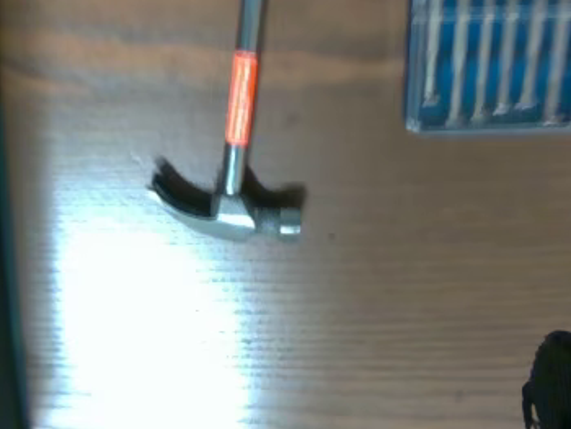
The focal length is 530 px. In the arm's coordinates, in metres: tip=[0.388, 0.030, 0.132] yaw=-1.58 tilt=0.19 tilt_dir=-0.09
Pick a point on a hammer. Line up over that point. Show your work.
Hammer: pixel (232, 212)
Spot straight below the gripper: (227, 193)
Gap right in the picture ≈ 0.002 m
Gap up in the picture ≈ -0.008 m
Picture right, in the arm's axes = (cos(yaw), sin(yaw)) = (cos(-1.58), sin(-1.58)) = (-0.009, -1.000)
Picture up, in the arm's axes = (-sin(yaw), cos(yaw)) = (1.000, -0.009)
Move = gap right × picture right + gap up × picture up = 0.002 × (-0.009, -1.000) + (-0.008) × (1.000, -0.009) = (-0.008, -0.002) m
New position = tip + move = (0.388, 0.030) + (-0.008, -0.002) = (0.380, 0.028) m
Distance to move = √((-0.008)² + (-0.002)²) = 0.008 m
Already lined up (within 0.02 m)? 0.008 < 0.02, so yes
